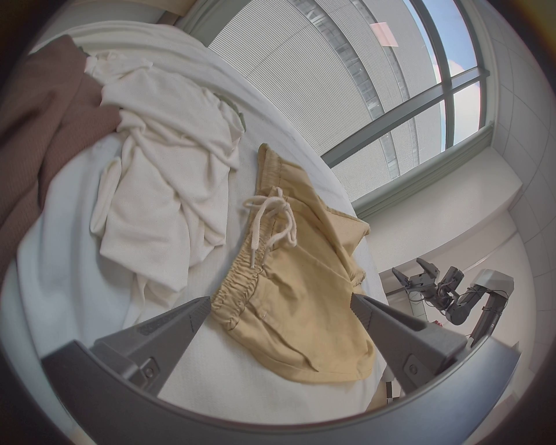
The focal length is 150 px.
- Along the optical axis, what's the offset from pixel column 370, row 303 to pixel column 368, row 344? Answer in centimetres. Return JSON.
- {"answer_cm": 15.1}
- Along the optical axis, what's the offset from pixel column 224, row 294 to pixel column 391, row 207? Answer in centimetres. Return JSON.
- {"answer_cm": 159.1}
- Along the optical axis, what's the offset from pixel column 286, row 325 to pixel column 327, row 126? Answer in centimetres. Return JSON.
- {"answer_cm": 96.8}
